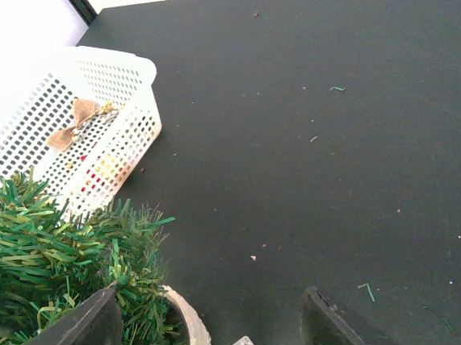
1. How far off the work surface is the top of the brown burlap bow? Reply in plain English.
It reaches 3.0 cm.
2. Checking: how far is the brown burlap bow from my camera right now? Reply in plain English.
Roughly 57.2 cm.
